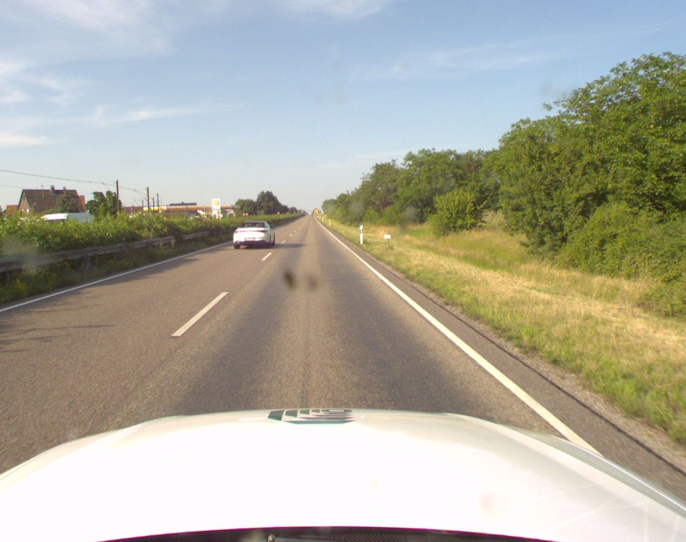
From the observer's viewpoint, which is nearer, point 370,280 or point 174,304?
point 174,304

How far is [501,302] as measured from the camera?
30.1 feet

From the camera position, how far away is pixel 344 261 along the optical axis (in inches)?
700

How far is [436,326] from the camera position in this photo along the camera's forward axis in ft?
23.7

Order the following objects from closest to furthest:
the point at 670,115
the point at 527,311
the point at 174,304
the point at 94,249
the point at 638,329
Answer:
the point at 638,329
the point at 527,311
the point at 174,304
the point at 94,249
the point at 670,115

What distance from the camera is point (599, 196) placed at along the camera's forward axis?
71.2 feet

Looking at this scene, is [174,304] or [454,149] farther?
[454,149]

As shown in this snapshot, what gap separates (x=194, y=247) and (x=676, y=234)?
19513 millimetres

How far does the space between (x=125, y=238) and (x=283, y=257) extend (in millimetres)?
5995

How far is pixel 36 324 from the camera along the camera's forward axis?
752 centimetres

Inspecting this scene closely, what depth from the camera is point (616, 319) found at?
796 cm

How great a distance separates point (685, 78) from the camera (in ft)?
88.5

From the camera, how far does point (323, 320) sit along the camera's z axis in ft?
25.3

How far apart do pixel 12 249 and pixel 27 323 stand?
439cm

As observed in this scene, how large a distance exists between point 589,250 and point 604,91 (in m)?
16.8

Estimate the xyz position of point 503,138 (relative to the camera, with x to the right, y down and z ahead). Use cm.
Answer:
(1940, -1609, 6310)

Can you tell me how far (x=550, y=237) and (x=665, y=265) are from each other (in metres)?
6.38

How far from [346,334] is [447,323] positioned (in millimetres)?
1624

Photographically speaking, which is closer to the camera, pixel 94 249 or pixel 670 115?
pixel 94 249

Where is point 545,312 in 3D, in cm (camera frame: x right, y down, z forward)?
(309, 60, 830)

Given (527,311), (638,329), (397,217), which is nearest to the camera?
(638,329)

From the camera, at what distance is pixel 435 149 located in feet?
239

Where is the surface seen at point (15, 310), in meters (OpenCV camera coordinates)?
(-5.72, 0.68, 8.62)
